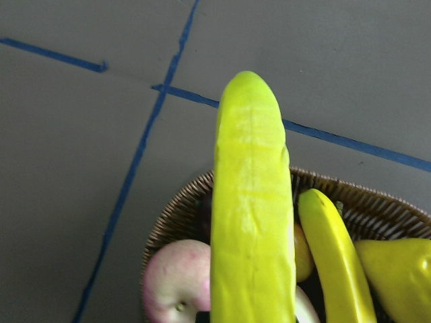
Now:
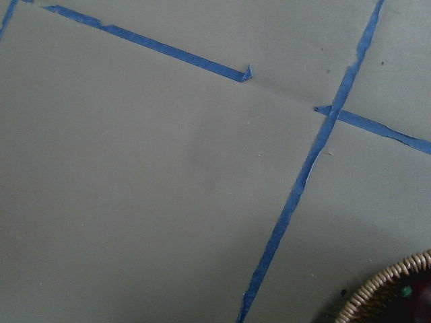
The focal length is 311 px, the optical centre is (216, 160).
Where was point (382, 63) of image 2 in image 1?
[195, 51]
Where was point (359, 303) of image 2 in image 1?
[166, 216]
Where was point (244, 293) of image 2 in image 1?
[103, 233]
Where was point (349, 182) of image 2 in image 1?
[176, 138]
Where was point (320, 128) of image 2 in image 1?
[155, 101]
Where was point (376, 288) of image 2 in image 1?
[176, 203]
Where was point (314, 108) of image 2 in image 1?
[151, 87]
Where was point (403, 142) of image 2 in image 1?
[212, 105]
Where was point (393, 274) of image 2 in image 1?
[187, 192]
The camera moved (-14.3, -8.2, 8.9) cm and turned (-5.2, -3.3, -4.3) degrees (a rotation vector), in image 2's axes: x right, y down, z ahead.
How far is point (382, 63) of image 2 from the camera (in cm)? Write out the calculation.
Same point in image 1: (195, 51)
Lens distortion: small
Corrected for the turn = (195, 51) rotated by (5.2, 3.3, 4.3) degrees = (222, 18)
Shift in x = 222 - 382 = -160 px
Pixels from centre = 222 - 216 = 6 px
Depth = (focal length · move right - pixels from centre · move ahead) / shift = (311 · (-14.3) - 6 · 8.9) / (-160) = (-4447.3 - 53.4) / (-160) = -4500.7 / (-160) = 28.1 cm
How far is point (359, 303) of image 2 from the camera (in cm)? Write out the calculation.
Same point in image 1: (166, 216)
Lens distortion: small
Corrected for the turn = (166, 216) rotated by (5.2, 3.3, 4.3) degrees = (182, 184)
Shift in x = 182 - 359 = -177 px
Pixels from centre = 182 - 216 = -34 px
Depth = (focal length · move right - pixels from centre · move ahead) / shift = (311 · (-14.3) - (-34) · 8.9) / (-177) = (-4447.3 - (-302.6)) / (-177) = -4144.7 / (-177) = 23.4 cm
